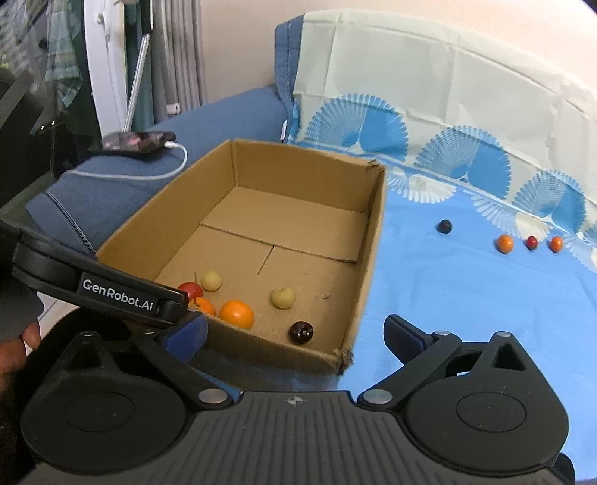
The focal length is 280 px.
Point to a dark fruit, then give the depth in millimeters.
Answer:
(444, 225), 489 millimeters

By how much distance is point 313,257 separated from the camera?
41.0cm

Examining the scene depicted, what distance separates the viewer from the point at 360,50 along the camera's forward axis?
1.828 feet

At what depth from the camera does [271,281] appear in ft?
1.23

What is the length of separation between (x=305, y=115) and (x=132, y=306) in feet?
2.28

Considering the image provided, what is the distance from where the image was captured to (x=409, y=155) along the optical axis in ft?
2.10

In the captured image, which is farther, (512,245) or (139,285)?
(512,245)

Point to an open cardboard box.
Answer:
[373,231]

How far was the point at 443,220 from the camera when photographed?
19.58 inches

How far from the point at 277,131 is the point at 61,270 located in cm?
64.3

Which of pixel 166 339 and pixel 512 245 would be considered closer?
pixel 166 339

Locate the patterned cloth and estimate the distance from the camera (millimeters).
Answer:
(485,298), 379 millimeters

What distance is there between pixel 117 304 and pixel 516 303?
21.09 inches

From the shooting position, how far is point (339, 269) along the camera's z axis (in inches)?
15.42

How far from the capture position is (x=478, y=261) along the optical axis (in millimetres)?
442

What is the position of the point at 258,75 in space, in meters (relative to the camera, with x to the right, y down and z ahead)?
(-0.141, -0.641, 0.877)

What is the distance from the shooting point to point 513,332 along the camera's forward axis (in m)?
0.33

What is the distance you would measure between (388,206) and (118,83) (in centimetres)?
107.2

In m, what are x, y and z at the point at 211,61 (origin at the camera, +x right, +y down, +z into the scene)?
(-0.341, -0.751, 0.894)

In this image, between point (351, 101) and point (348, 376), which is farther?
point (351, 101)
